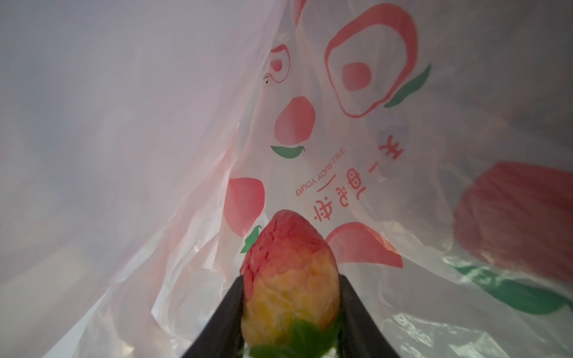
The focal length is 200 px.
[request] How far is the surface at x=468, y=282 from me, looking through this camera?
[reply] 9.9 cm
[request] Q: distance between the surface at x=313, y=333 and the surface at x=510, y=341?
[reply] 9.5 cm
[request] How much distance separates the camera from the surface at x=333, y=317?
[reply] 7.3 cm
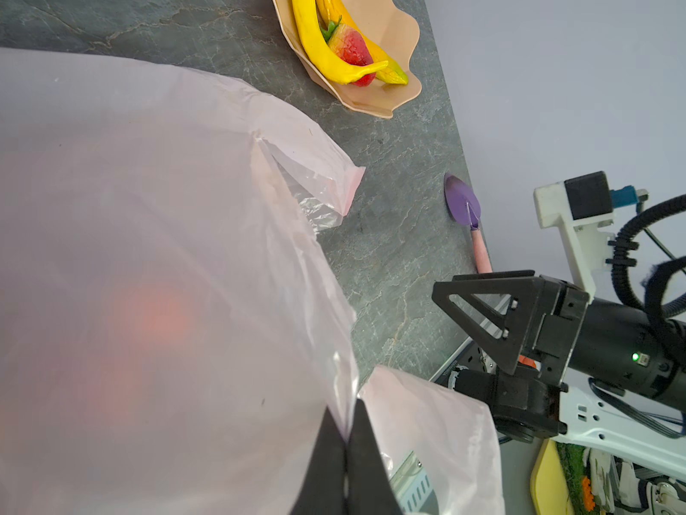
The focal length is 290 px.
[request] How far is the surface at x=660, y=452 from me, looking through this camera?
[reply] 31.2 cm
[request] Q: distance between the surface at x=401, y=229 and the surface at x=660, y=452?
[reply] 36.4 cm
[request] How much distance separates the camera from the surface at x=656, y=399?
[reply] 18.3 cm
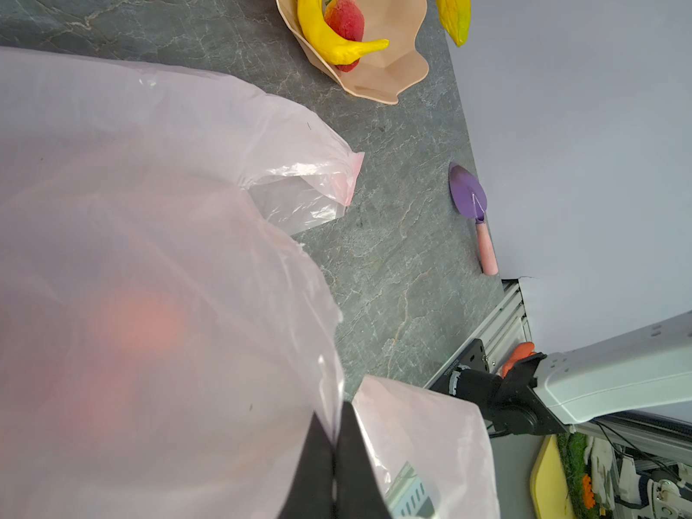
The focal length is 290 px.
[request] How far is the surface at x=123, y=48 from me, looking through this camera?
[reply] 22.2 cm
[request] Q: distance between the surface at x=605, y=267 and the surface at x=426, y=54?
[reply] 49.1 cm
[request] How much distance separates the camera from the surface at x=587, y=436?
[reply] 80.6 cm
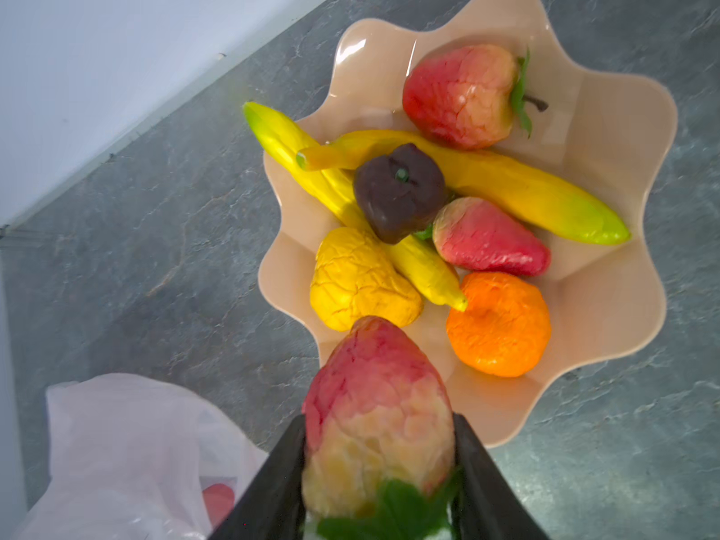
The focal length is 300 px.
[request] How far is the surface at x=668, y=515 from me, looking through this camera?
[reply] 18.5 cm
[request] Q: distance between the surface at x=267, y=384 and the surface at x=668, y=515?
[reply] 31.9 cm
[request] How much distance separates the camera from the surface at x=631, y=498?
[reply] 19.3 cm
